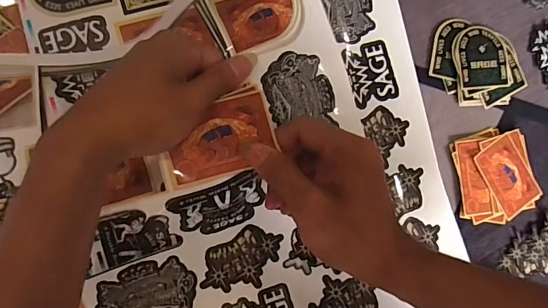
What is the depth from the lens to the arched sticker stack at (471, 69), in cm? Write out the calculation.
Edge pixels: (427, 74), (524, 74)
Physical span across the view: about 10.4 cm
Span in the image = 524 - 427 = 97 px
Focal length: about 400 px
Distance from the camera = focal length * physical span / span in the image = 400 * 10.4 / 97 = 42.9 cm
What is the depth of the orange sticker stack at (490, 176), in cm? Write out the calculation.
Edge pixels: (494, 128), (494, 224)
Physical span across the view: about 10.3 cm
Span in the image = 224 - 128 = 96 px
Distance from the camera = focal length * physical span / span in the image = 400 * 10.3 / 96 = 42.9 cm
